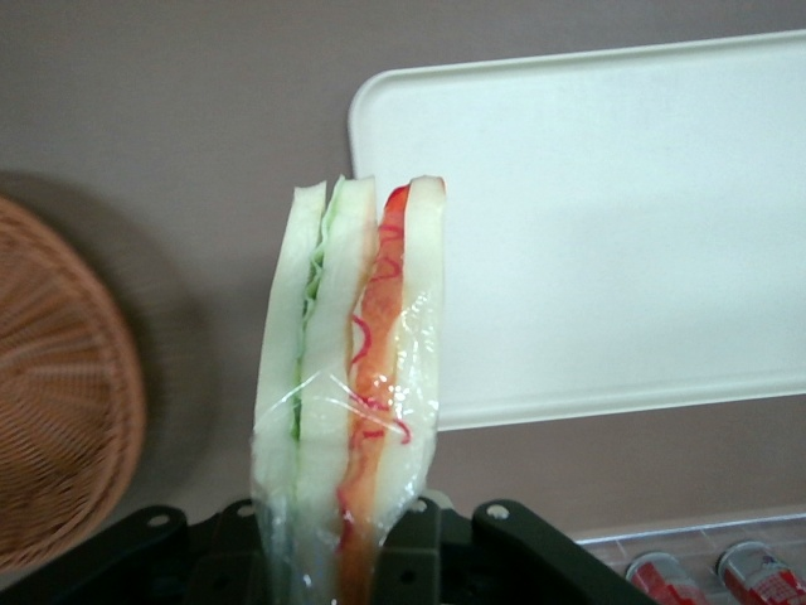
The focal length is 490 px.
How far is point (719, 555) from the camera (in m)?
0.435
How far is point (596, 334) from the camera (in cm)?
38.2
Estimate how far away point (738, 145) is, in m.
0.351
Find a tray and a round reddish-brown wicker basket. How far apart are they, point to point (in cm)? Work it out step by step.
Tray: at (625, 233), depth ≈ 36.4 cm
Round reddish-brown wicker basket: at (71, 378), depth ≈ 36.9 cm
Offset in the image plane ≈ 43.3 cm
Depth offset = 36.9 − 36.4 = 0.5 cm
Total distance = √(offset in the image plane² + depth offset²) = √(43.3² + 0.5²) = 43.3 cm
